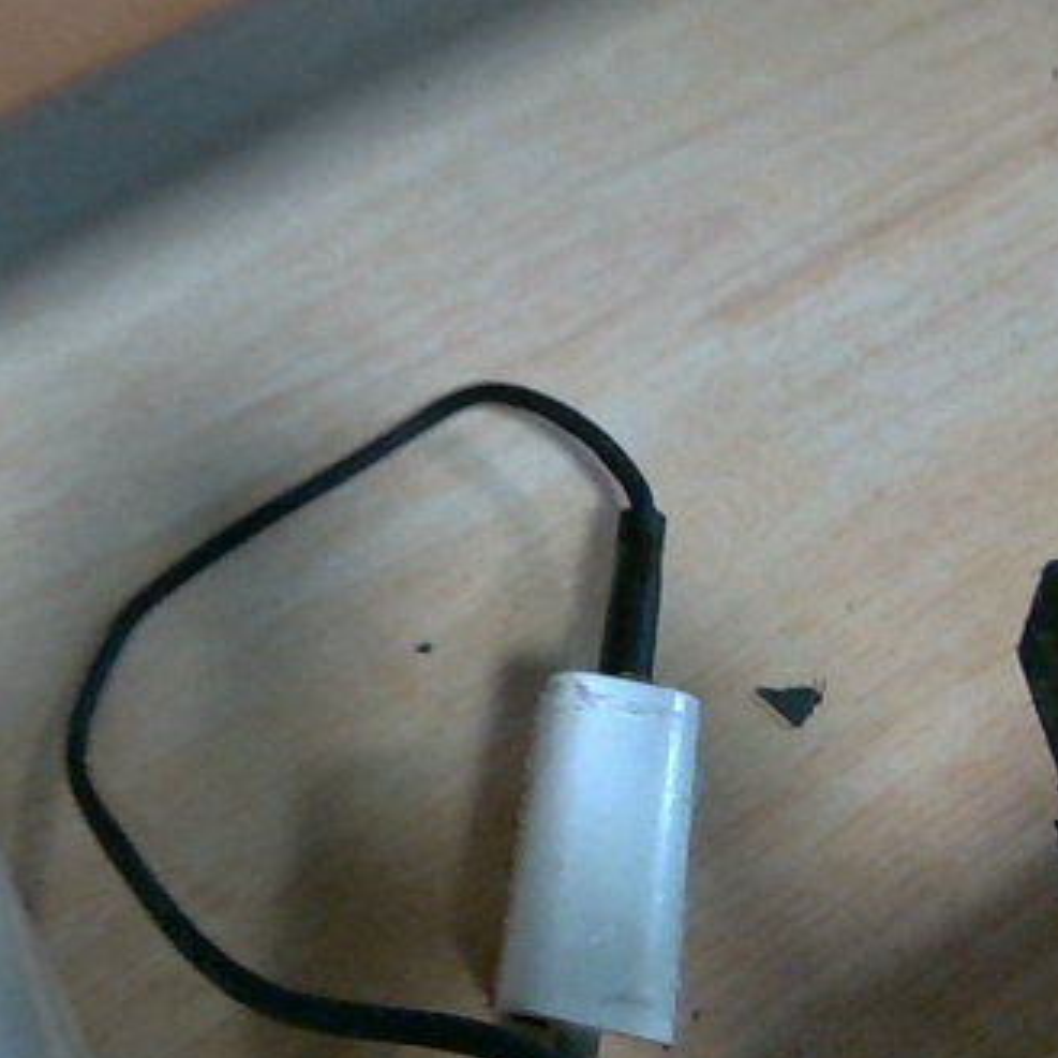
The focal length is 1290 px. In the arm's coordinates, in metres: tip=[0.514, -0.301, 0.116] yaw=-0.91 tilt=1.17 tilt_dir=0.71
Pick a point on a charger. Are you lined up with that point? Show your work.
Charger: at (599, 847)
Going straight down, the gripper lands at: (483, 983)
Gap right in the picture ≈ 0.017 m
Gap up in the picture ≈ 0.011 m
Picture right, in the arm's axes = (cos(yaw), sin(yaw)) = (cos(-0.91), sin(-0.91)) = (0.614, -0.790)
Picture up, in the arm's axes = (-sin(yaw), cos(yaw)) = (0.790, 0.614)
Move = gap right · picture right + gap up · picture up = 0.017 · (0.614, -0.790) + 0.011 · (0.790, 0.614) = (0.019, -0.007) m
Goal = tip + move = (0.514, -0.301) + (0.019, -0.007) = (0.533, -0.308) m
Length of the move = √(0.019² + (-0.007)²) = 0.02025 m
Lined up (within 0.02 m)? 0.02025 ≥ 0.02, so no
